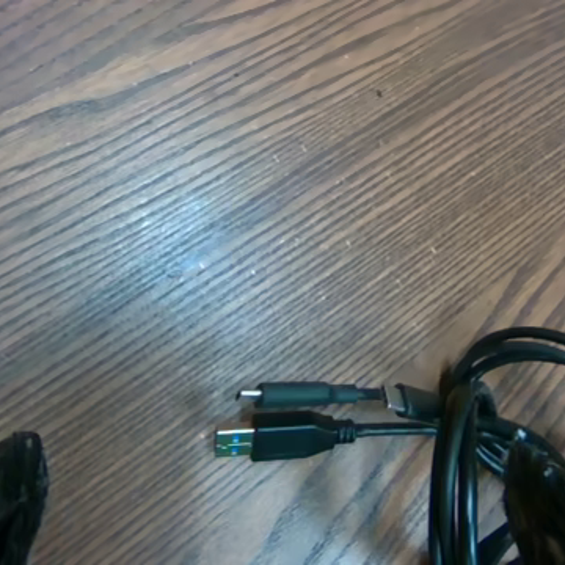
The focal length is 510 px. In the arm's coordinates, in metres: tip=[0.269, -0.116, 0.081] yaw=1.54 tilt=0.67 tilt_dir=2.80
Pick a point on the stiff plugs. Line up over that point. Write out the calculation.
Stiff plugs: at (291, 437)
Spot straight below the gripper: (228, 425)
Offset right in the image ≈ 0.020 m
Offset up in the image ≈ -0.004 m
Image right, in the arm's axes = (cos(yaw), sin(yaw)) = (cos(1.54), sin(1.54)) = (0.031, 1.000)
Image up, in the arm's axes = (-sin(yaw), cos(yaw)) = (-1.000, 0.031)
Move = offset right × image right + offset up × image up = 0.020 × (0.031, 1.000) + (-0.004) × (-1.000, 0.031) = (0.005, 0.020) m
Goal = tip + move = (0.269, -0.116) + (0.005, 0.020) = (0.274, -0.096) m
Length of the move = √(0.005² + 0.020²) = 0.021 m
Lined up to begin with (within 0.02 m)? 0.021 ≥ 0.02, so no
